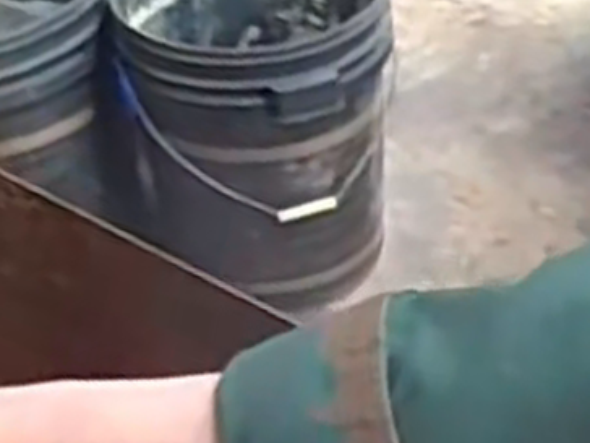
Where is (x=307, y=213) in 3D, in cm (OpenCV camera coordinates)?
(1.7, -1.1, 175.5)

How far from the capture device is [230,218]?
5.895ft

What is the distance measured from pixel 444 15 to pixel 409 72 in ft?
0.874

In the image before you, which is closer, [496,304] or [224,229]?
[496,304]

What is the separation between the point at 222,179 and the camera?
68.09 inches

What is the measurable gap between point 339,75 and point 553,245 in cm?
57.8

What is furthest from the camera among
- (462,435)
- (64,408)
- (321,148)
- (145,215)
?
(145,215)

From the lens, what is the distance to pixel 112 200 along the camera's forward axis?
1866 millimetres

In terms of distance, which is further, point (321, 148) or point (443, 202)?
point (443, 202)

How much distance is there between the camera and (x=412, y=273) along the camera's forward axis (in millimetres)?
1996

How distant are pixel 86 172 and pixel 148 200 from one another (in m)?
0.104

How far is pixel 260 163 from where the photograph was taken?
5.569 ft

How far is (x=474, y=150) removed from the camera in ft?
7.071

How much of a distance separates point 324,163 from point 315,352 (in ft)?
4.893

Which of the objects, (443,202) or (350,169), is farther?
(443,202)

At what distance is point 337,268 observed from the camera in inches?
72.49

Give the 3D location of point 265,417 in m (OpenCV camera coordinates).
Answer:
(-0.005, 0.034, 0.224)

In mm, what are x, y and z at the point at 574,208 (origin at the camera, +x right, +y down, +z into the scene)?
(449, -21, 2037)

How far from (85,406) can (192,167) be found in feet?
4.962

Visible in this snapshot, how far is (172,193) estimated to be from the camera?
1869mm

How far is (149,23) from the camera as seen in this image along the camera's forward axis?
74.67 inches

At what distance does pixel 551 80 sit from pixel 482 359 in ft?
7.281

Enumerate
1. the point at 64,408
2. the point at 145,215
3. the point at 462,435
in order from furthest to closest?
the point at 145,215
the point at 64,408
the point at 462,435
